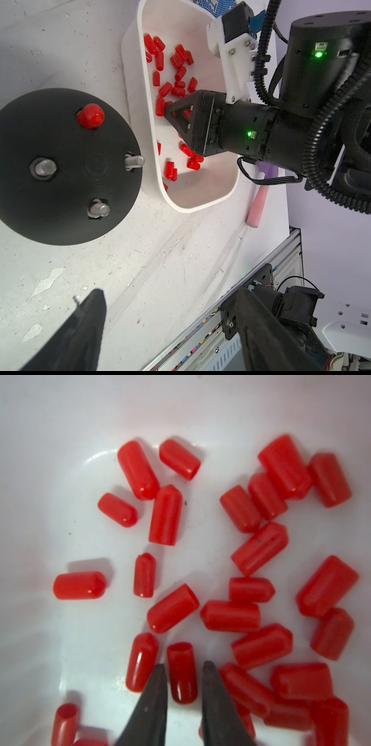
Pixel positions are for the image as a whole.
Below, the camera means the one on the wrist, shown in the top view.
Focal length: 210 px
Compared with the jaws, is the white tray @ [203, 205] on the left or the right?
Right.
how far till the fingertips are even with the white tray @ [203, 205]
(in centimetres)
17.4 cm.
